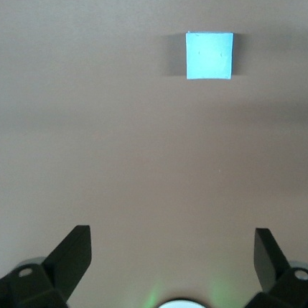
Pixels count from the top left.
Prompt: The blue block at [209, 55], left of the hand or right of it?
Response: Right.

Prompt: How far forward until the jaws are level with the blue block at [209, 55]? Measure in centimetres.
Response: 21.6 cm.

